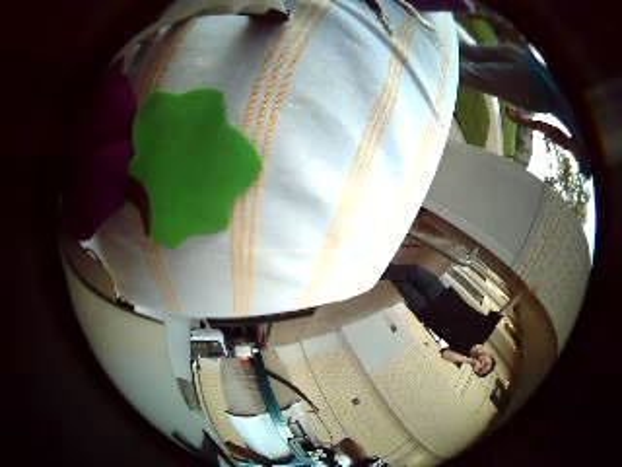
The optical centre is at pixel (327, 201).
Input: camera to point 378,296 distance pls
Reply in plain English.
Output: Point 378,296 sits about 2.341m away.
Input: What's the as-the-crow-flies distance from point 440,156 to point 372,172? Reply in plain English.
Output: Around 0.102m.
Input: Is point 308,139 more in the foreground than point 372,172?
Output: yes
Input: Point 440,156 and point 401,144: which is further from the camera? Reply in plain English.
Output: Point 440,156 is deeper.
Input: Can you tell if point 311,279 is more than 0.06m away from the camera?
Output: yes
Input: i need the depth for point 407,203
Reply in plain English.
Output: That's 0.131m.
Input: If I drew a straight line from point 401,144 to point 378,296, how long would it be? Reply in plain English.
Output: About 2.858m, straight-line.
